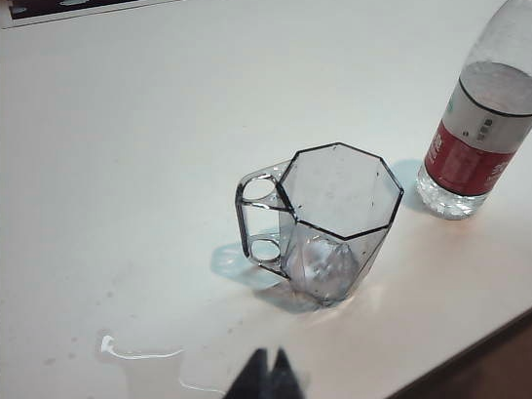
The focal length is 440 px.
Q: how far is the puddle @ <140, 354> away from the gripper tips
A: approx 248 mm
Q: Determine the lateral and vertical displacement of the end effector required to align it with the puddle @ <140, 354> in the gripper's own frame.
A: left: 110 mm, down: 168 mm
